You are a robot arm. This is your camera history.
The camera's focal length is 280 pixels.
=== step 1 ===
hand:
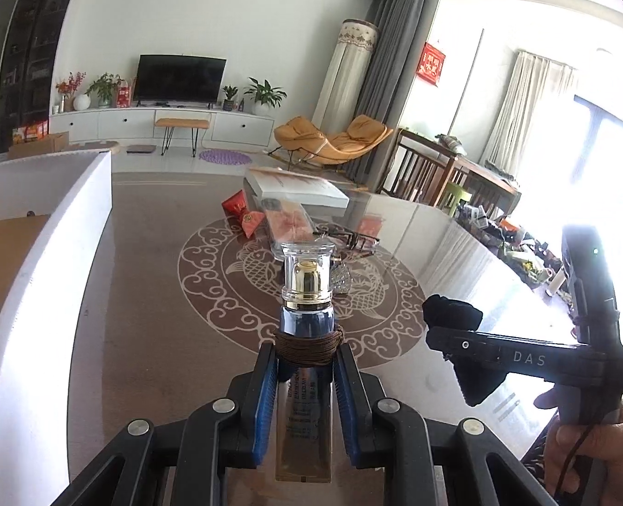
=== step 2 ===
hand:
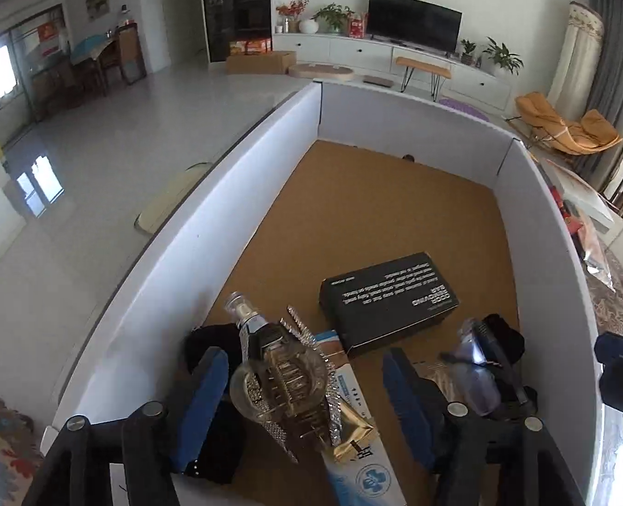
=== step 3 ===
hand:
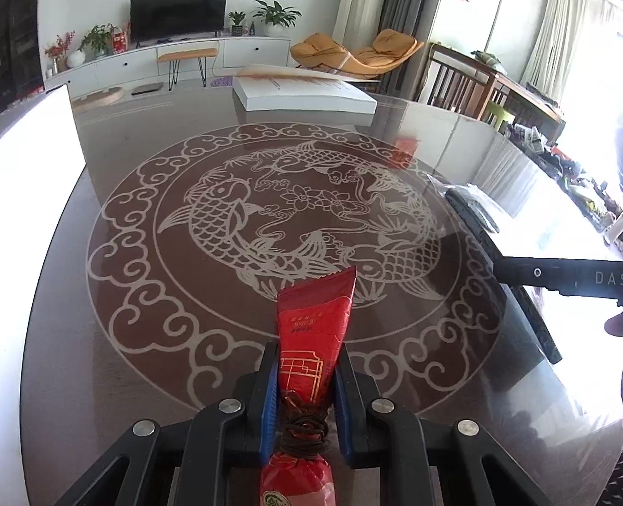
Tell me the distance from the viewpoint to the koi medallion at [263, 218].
Close to 0.21 metres.

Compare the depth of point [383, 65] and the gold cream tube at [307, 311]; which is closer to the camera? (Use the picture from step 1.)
It's the gold cream tube at [307, 311].

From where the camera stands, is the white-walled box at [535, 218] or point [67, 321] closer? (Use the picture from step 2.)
The white-walled box at [535, 218], by the look of it.

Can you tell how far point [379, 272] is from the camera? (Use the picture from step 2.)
Somewhere near 0.23 metres.

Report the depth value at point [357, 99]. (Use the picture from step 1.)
Around 2.71 metres.

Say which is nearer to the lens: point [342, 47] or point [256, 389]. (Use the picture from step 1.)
Point [256, 389] is closer to the camera.

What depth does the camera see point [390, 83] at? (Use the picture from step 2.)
That's 2.28 metres.

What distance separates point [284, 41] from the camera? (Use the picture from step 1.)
I'd estimate 2.42 metres.

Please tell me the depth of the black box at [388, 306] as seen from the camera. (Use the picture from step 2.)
Roughly 0.21 metres.

